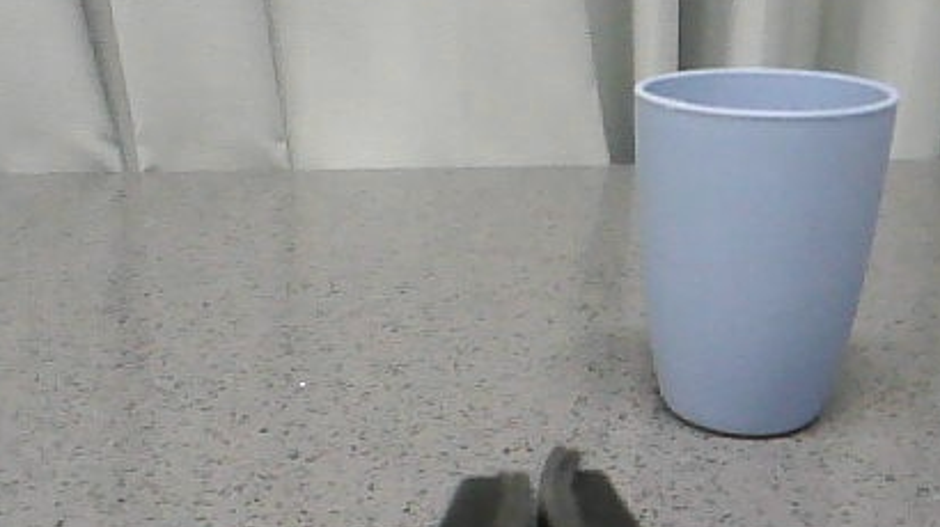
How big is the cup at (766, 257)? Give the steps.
True span ≈ 12.1 cm
Edges: (766, 69), (766, 434)
Span in pixels = 434 - 69 = 365 px
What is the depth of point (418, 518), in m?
0.309
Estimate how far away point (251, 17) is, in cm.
64.5
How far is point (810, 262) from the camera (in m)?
0.326
